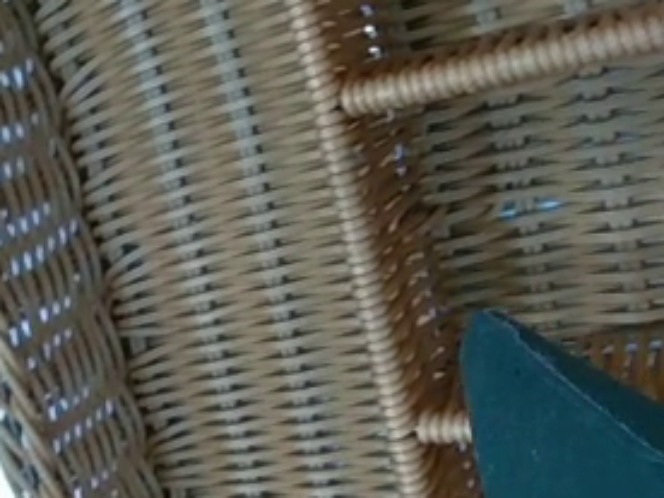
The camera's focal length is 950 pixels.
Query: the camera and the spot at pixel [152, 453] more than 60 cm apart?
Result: no
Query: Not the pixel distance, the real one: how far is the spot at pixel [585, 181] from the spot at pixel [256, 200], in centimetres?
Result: Just about 9.6 cm.
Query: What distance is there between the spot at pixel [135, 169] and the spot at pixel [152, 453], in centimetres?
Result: About 10.0 cm apart.
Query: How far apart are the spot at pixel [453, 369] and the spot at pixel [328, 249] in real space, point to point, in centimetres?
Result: About 5.3 cm.
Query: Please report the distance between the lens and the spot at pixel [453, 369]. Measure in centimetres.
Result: I'd say 26.2 cm.
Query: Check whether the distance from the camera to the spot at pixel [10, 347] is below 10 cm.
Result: no
